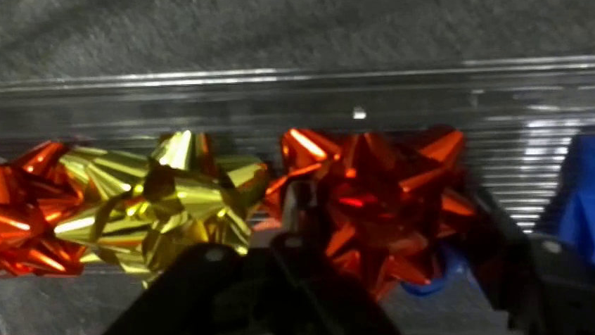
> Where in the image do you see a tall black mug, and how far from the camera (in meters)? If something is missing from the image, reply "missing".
missing
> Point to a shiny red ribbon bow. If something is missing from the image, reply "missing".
368,181
